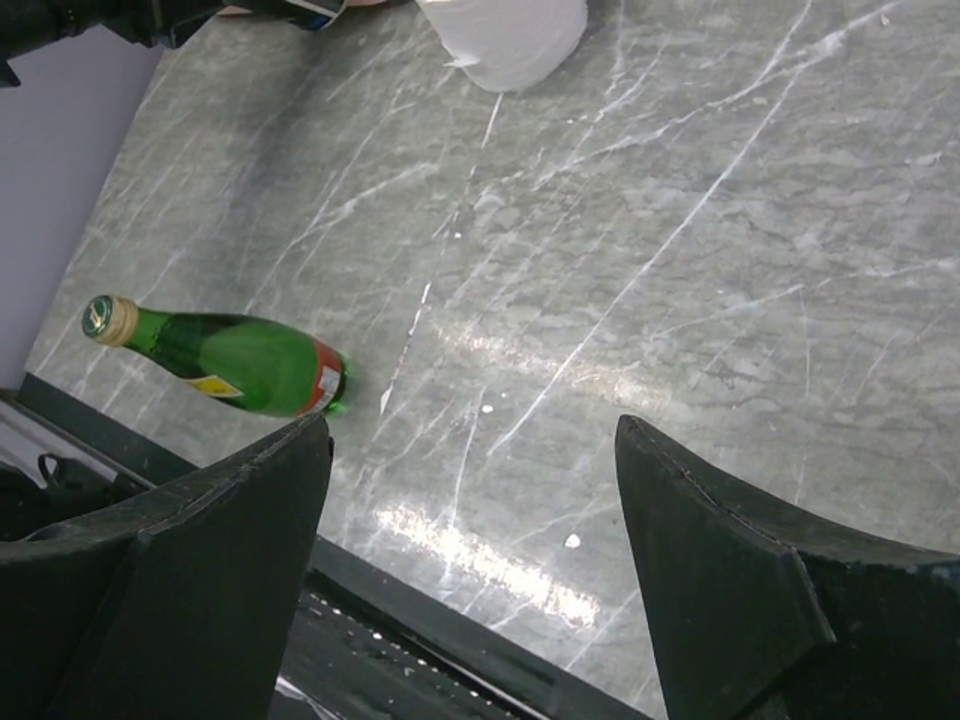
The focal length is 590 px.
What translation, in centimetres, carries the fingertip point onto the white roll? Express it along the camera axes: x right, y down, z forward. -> (1.7, -24.8, 28.2)
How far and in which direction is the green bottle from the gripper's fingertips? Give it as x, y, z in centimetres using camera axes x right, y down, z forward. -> (-15.1, -1.2, 24.5)
